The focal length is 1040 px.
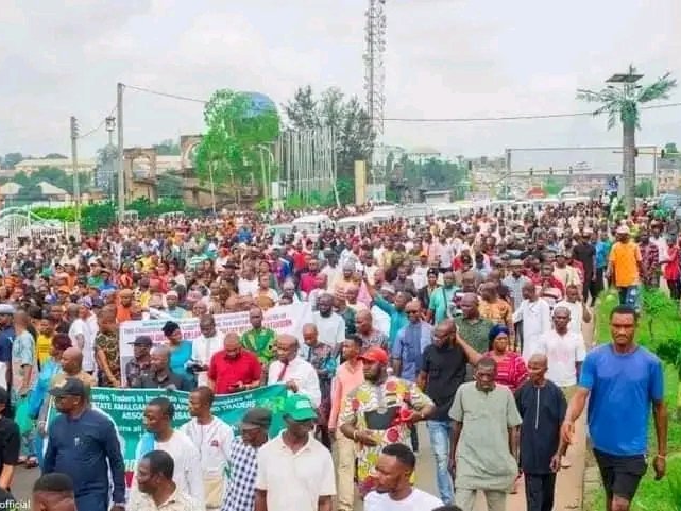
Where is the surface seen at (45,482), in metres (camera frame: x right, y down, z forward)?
(-1.40, 1.08, 4.93)

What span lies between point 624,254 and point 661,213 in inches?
1169

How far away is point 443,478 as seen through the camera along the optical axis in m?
7.86

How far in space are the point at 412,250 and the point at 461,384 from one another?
1371 cm

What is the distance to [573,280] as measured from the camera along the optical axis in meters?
13.6

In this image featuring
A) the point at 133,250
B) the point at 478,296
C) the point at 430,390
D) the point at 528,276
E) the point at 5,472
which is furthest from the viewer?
the point at 133,250

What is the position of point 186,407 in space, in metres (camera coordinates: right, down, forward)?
(-1.22, 1.21, 8.27)

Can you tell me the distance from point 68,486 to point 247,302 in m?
7.20

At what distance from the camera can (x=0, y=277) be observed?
69.8 feet

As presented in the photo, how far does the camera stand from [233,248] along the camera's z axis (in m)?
26.4

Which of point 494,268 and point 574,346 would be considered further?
point 494,268

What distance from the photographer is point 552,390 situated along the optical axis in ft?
24.3

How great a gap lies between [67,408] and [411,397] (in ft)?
7.56

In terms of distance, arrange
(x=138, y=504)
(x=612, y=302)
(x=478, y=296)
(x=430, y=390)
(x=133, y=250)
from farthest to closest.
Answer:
(x=133, y=250) > (x=612, y=302) > (x=478, y=296) > (x=430, y=390) > (x=138, y=504)

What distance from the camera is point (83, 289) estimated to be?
50.8 ft

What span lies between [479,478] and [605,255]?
46.6 feet

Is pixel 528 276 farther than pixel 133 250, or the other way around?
pixel 133 250

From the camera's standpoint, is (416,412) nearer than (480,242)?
Yes

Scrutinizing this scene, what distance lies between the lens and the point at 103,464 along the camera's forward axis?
21.0 ft

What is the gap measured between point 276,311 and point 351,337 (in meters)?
2.80

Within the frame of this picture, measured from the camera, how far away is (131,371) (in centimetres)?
942

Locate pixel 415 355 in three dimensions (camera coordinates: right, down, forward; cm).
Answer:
(70, 93, 966)

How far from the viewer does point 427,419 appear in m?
7.40
